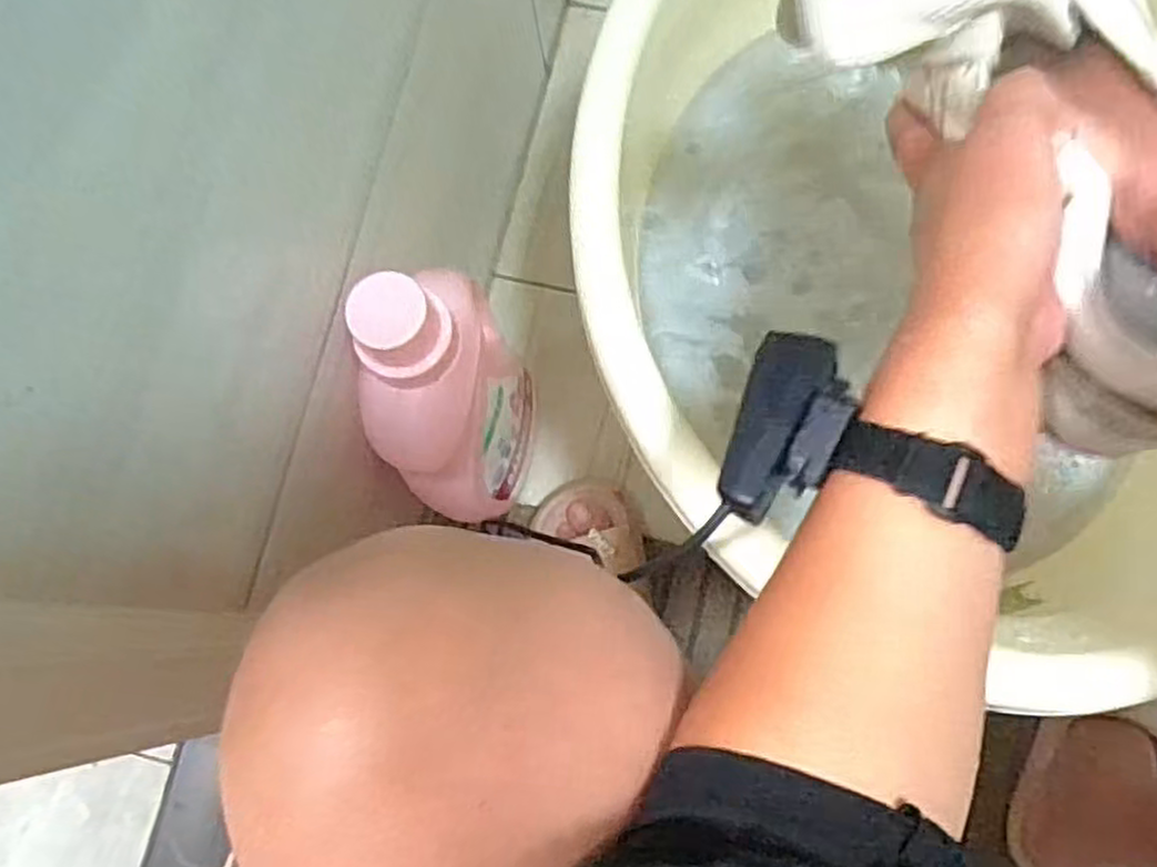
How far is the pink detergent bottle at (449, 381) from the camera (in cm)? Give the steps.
Endpoints: (427, 269), (470, 523)
Real span ≈ 18.1 cm
Span in the image = √((470 - 427)² + (523 - 269)²) = 258 px
Focal length ≈ 830 px
Depth = focal length × real span / span in the image = 830 × 18.1 / 258 = 58.2 cm
